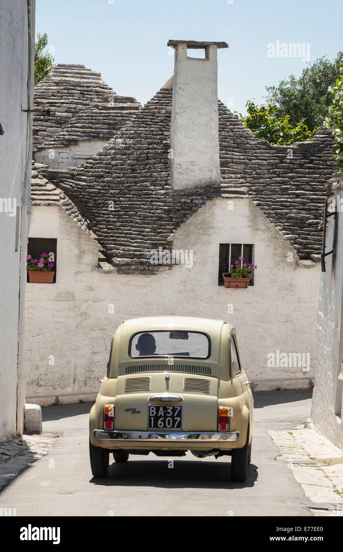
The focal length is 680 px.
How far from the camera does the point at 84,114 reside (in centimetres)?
2277

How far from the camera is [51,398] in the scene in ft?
53.2

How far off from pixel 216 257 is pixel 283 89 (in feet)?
77.5

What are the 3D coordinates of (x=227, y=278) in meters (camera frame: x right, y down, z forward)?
(1.46, 0.06, 17.61)

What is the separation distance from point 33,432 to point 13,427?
3.25 feet

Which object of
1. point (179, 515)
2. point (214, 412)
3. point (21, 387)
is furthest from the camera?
point (21, 387)

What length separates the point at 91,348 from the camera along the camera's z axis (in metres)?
16.9

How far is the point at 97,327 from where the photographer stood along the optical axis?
55.8ft

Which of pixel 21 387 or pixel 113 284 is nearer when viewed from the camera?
pixel 21 387

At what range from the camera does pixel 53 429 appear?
13023 mm

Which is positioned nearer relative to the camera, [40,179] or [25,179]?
[25,179]

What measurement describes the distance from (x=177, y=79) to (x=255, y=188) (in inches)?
149

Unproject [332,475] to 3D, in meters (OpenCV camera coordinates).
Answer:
(1.83, 2.28, 7.70)

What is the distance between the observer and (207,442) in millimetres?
6812

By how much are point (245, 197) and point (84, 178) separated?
4865 millimetres

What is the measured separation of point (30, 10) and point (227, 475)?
29.2ft

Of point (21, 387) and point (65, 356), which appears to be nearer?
point (21, 387)

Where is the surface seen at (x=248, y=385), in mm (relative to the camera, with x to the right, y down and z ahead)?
(912, 1299, 7984)

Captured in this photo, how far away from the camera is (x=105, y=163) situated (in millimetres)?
19953

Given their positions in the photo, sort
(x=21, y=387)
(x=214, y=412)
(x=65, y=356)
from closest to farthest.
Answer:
(x=214, y=412) < (x=21, y=387) < (x=65, y=356)

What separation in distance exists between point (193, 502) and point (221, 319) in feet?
39.7

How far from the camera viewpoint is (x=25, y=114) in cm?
1193
